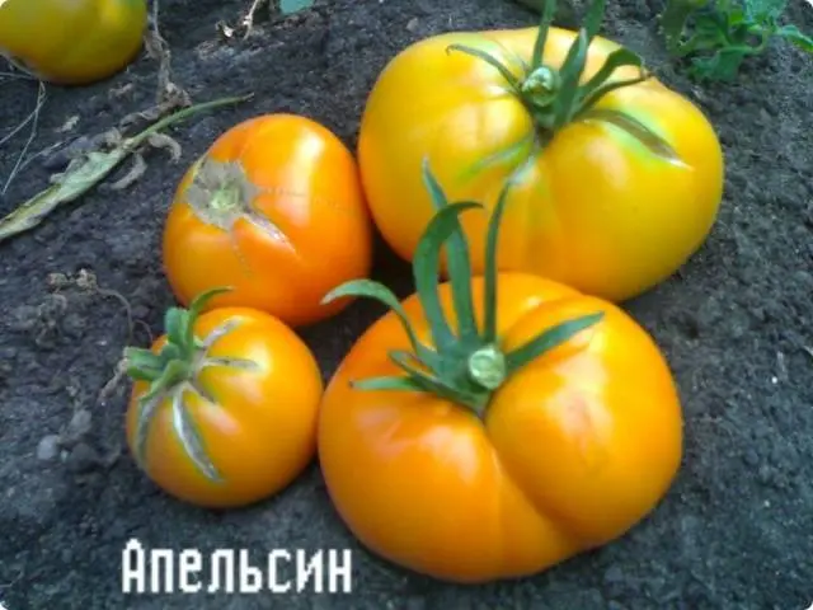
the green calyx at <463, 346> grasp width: 0.075 meters.
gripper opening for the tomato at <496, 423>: 0.099 meters.
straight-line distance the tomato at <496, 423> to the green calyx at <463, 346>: 0.023 meters.
